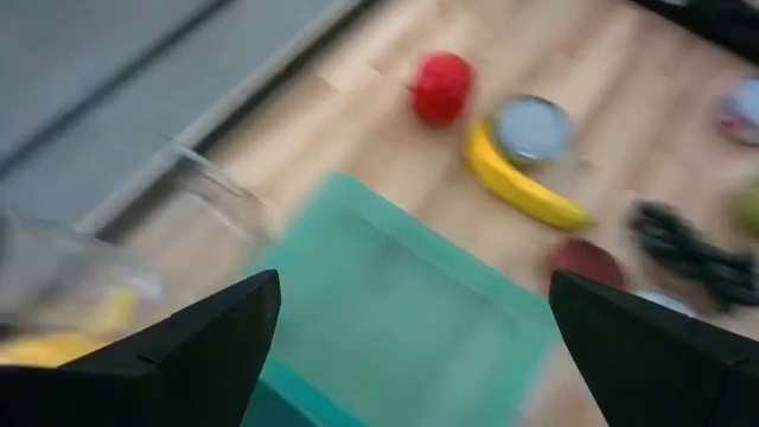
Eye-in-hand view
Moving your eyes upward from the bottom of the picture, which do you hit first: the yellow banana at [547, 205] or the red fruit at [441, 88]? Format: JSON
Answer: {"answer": "the yellow banana"}
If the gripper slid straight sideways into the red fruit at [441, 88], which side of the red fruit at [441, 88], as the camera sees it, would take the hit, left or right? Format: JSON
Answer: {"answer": "left"}
